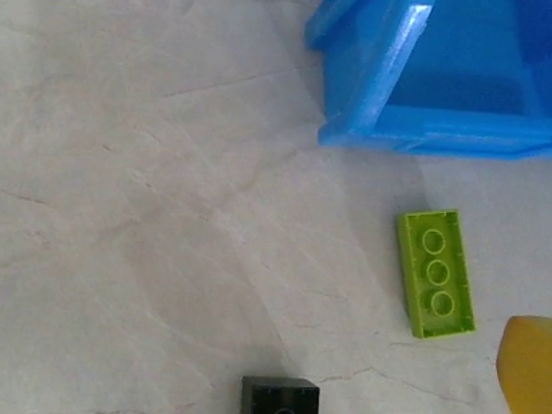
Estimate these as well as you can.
### Across the image, toward the green lego located at column 429, row 236, which way does the small square black brick located at column 278, row 406 need to go? Left or right?
[A] right
[B] left
[A]

### With the green lego located at column 429, row 236 as the fixed target, is the small square black brick located at column 278, row 406 moved down or up in the image?
[A] down
[B] up
[B]

### With an aperture of 3 inches, is the gripper wide enough for the green lego located at column 429, row 236?
[A] No
[B] Yes
[B]

